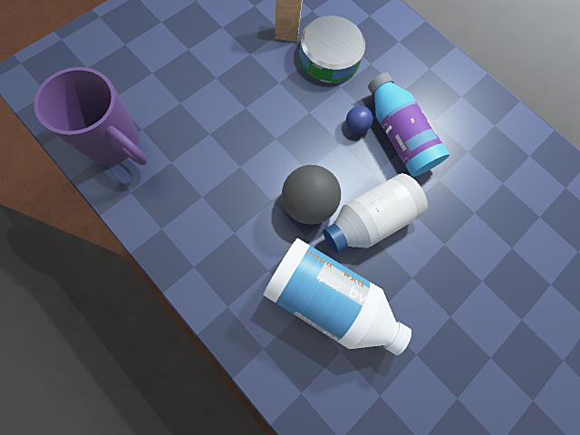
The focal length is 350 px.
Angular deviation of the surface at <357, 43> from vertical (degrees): 90
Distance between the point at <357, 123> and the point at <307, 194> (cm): 13
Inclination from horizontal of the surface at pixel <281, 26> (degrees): 90
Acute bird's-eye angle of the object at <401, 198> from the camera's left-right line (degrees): 30
